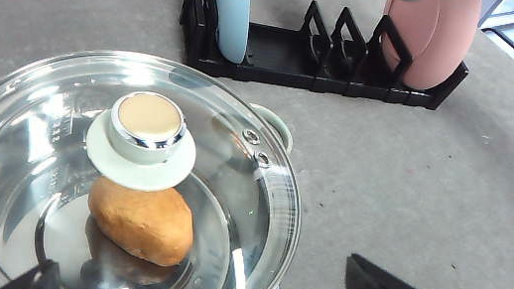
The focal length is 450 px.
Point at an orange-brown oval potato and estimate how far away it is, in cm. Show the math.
Position in the image: (140, 220)
Endpoints: (91, 215), (193, 231)
Size in pixels = √((193 − 91)² + (231 − 215)²) = 103 px
Real size ≈ 8.3 cm
Distance from the camera = focal length × real size ÷ size in pixels = 450 × 8.3 ÷ 103 = 36.3 cm
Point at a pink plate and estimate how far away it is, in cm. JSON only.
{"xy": [437, 19], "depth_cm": 58.6}
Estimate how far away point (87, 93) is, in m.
0.380
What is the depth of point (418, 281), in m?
0.500
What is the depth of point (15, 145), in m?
0.342
